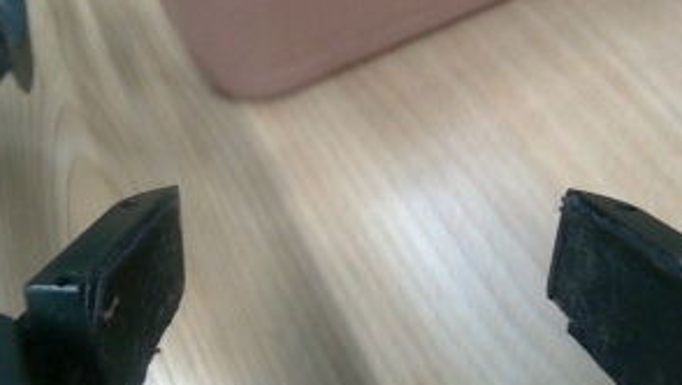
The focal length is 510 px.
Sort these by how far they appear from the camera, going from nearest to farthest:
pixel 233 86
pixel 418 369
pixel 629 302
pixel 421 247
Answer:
pixel 629 302, pixel 418 369, pixel 421 247, pixel 233 86

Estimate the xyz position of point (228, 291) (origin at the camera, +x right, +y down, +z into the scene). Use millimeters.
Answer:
(-37, 32, 163)

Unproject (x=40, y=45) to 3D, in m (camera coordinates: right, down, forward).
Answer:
(-0.136, -0.067, 0.222)

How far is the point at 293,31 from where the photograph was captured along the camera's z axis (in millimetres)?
176

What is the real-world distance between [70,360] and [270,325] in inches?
3.79

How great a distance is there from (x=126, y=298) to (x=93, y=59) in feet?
0.59

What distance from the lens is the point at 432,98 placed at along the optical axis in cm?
20.3

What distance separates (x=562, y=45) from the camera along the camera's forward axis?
0.713ft

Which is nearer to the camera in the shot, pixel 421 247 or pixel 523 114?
pixel 421 247

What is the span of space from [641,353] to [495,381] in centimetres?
7.8

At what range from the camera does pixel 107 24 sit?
0.23 metres

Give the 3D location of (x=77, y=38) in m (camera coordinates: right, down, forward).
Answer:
(-0.120, -0.070, 0.224)

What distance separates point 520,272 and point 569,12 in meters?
0.13

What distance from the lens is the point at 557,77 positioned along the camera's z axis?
8.19 inches

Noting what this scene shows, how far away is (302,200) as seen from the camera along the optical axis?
7.09 inches

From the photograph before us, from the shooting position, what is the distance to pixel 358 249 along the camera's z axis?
6.71 inches

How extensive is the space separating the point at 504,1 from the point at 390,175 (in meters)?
0.11

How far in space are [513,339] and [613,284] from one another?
3.11 inches

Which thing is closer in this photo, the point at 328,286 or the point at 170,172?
the point at 328,286

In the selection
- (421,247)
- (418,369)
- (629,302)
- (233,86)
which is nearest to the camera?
(629,302)

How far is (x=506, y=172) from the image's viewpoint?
7.29 inches

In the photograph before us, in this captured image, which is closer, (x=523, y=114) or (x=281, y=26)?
(x=281, y=26)

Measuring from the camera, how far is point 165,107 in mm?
203
